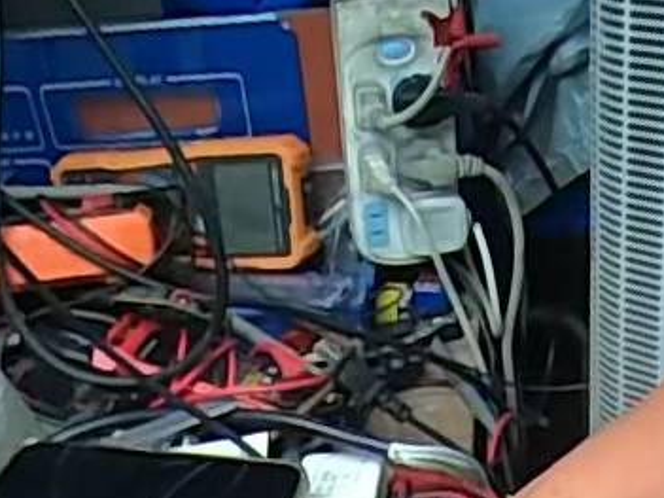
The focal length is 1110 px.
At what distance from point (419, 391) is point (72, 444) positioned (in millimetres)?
223

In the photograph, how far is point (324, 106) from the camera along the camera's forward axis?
2.605 feet

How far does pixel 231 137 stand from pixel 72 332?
0.171 metres

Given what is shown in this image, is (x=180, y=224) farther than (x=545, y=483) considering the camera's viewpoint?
Yes

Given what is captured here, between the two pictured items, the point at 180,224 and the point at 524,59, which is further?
the point at 524,59

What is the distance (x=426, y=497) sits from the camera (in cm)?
61.3

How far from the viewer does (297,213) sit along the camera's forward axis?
0.735 metres

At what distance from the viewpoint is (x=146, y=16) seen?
2.449 ft

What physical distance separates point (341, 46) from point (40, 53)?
19.5cm

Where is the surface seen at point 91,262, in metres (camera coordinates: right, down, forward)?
(-0.138, 0.008, 0.649)

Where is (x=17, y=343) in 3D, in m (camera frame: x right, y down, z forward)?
(-0.187, 0.057, 0.670)

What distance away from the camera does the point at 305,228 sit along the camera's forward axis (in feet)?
2.441

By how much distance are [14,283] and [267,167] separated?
0.177 m

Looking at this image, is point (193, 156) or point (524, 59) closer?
point (193, 156)

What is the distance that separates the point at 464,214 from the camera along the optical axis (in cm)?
73.4

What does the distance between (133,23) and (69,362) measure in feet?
0.771

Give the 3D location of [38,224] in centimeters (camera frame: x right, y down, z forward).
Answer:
(-16.8, -1.4, 64.8)

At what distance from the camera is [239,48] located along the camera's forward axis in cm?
73.3

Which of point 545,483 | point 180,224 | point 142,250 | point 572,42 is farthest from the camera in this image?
point 572,42

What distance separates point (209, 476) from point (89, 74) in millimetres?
293

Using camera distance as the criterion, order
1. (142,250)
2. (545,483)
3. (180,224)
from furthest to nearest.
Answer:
(180,224), (142,250), (545,483)

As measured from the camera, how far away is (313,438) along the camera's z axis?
611 mm

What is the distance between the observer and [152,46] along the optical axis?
2.415 feet
